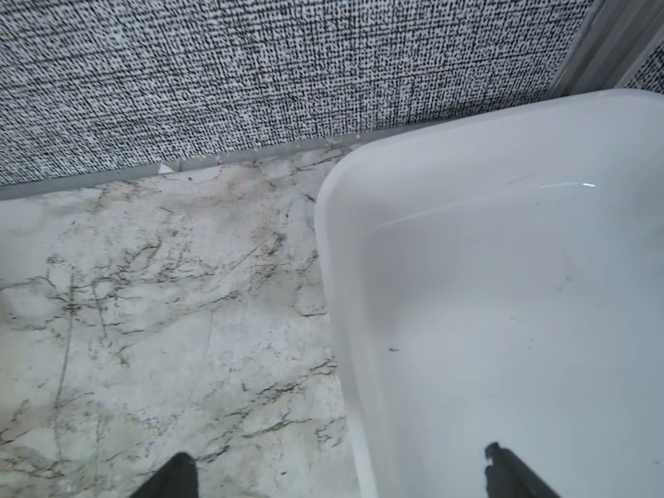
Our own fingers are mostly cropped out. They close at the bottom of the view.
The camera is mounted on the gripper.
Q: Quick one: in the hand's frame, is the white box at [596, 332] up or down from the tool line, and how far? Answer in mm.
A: Down 43 mm
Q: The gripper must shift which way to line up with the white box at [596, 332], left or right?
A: Right
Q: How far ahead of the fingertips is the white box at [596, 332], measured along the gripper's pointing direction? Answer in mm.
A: 133 mm
